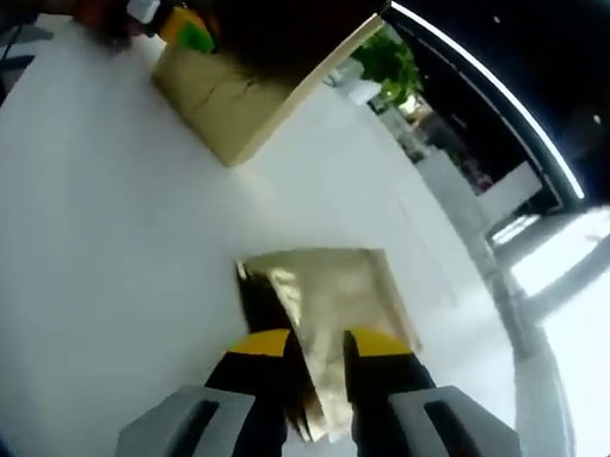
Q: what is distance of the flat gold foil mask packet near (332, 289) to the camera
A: It's roughly 17.4 centimetres from the lens.
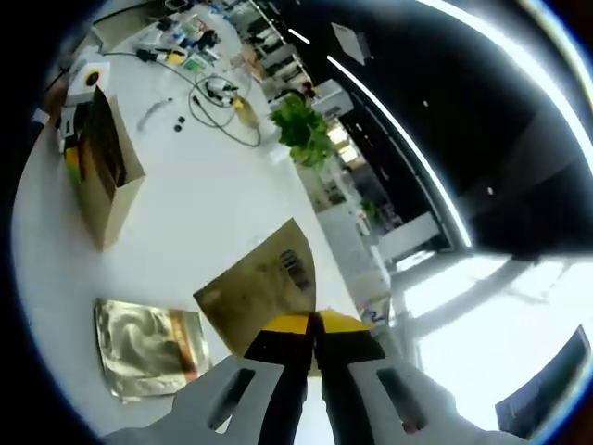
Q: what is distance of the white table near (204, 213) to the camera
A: It's roughly 37.8 centimetres from the lens.
